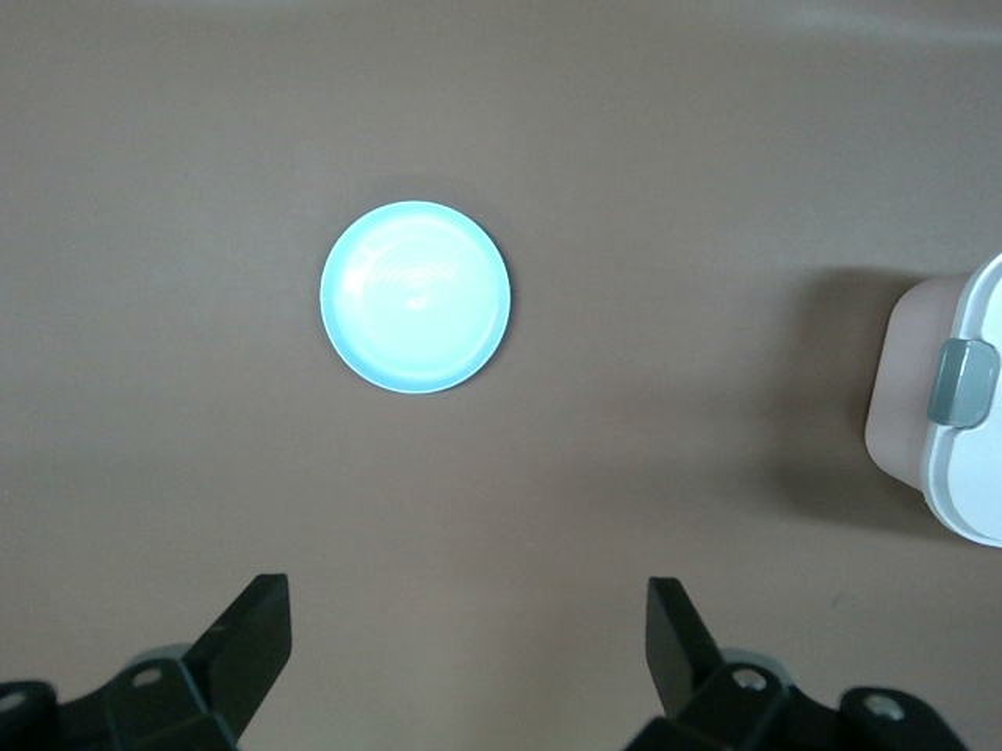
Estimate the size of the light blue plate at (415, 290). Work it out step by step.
Real size ≈ 18.5 cm
Opposite edges: (414, 202), (414, 393)
Size in pixels = 393 − 202 = 191 px
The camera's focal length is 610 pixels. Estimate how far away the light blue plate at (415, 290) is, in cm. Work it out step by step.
Distance from the camera = focal length × real size / size in pixels = 610 × 18.5 / 191 = 59.1 cm
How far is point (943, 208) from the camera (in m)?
0.58
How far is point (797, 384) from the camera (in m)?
0.60
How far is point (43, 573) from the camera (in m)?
0.65
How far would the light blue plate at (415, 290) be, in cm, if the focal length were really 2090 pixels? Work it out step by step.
Distance from the camera = focal length × real size / size in pixels = 2090 × 18.5 / 191 = 202.4 cm
